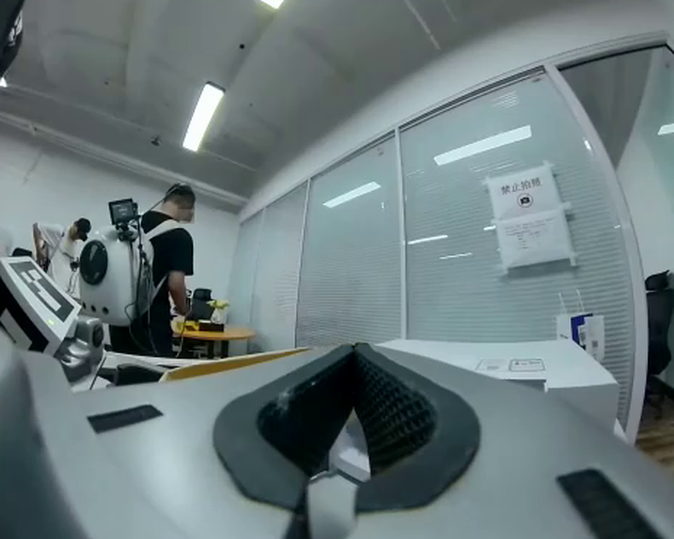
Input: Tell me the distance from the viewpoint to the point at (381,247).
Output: Approx. 1.33 meters.
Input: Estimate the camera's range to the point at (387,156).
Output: Approx. 1.40 meters.
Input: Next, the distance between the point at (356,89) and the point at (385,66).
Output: Approx. 0.39 meters.
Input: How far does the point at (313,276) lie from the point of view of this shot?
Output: Approx. 1.79 meters.
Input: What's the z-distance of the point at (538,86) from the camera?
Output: Approx. 0.65 meters.
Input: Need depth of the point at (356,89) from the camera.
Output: Approx. 1.81 meters.
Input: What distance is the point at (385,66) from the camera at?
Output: Approx. 1.55 meters.
